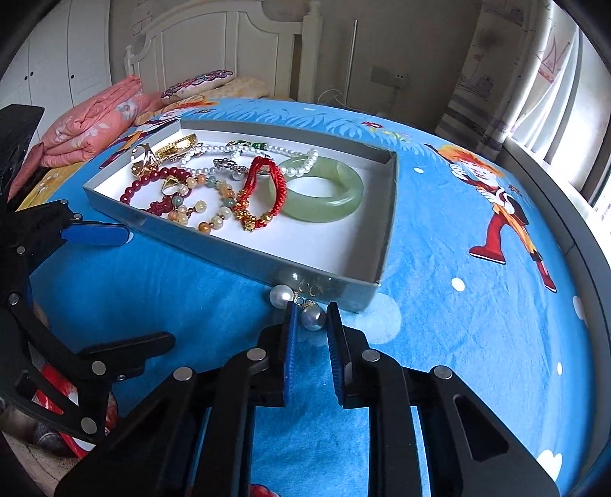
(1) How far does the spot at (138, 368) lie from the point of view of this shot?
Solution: Approx. 81mm
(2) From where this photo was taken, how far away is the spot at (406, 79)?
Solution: Approx. 774mm
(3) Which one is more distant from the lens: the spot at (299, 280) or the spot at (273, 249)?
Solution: The spot at (273, 249)
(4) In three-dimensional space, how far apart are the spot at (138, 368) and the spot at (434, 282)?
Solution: Approx. 187mm
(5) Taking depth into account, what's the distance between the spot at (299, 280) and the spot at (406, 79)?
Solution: Approx. 1116mm
